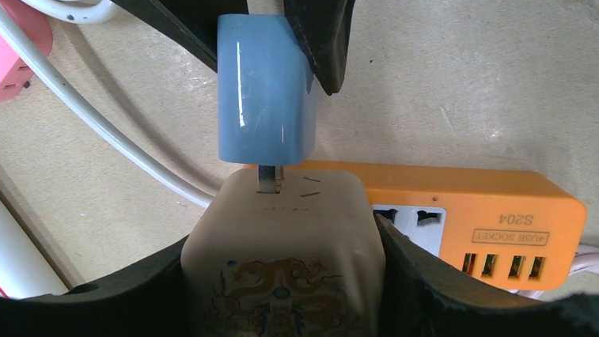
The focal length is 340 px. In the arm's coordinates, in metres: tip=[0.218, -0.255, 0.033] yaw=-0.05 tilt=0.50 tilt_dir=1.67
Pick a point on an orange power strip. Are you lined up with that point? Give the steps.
Orange power strip: pixel (510, 219)
Spot straight below the gripper: (298, 215)
Offset right in the picture ≈ 0.093 m
Offset up in the picture ≈ 0.000 m
Picture right, in the arm's axes = (cos(yaw), sin(yaw)) = (cos(-0.05), sin(-0.05)) = (0.999, -0.050)
Picture up, in the arm's axes = (-sin(yaw), cos(yaw)) = (0.050, 0.999)
Move = offset right × picture right + offset up × picture up = 0.093 × (0.999, -0.050) + 0.000 × (0.050, 0.999) = (0.093, -0.005) m
Target = tip + move = (0.218, -0.255) + (0.093, -0.005) = (0.311, -0.260) m
Distance to move = √(0.093² + (-0.005)²) = 0.093 m
Lined up (within 0.02 m)? 0.093 ≥ 0.02, so no
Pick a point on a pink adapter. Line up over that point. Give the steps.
Pink adapter: pixel (2, 71)
Spot straight below the gripper: (298, 215)
Offset right in the picture ≈ -0.130 m
Offset up in the picture ≈ 0.058 m
Picture right, in the arm's axes = (cos(yaw), sin(yaw)) = (cos(-0.05), sin(-0.05)) = (0.999, -0.050)
Picture up, in the arm's axes = (-sin(yaw), cos(yaw)) = (0.050, 0.999)
Move = offset right × picture right + offset up × picture up = -0.130 × (0.999, -0.050) + 0.058 × (0.050, 0.999) = (-0.127, 0.064) m
Target = tip + move = (0.218, -0.255) + (-0.127, 0.064) = (0.091, -0.191) m
Distance to move = √((-0.127)² + 0.064²) = 0.142 m
Lined up before moving (within 0.02 m)? 0.142 ≥ 0.02, so no
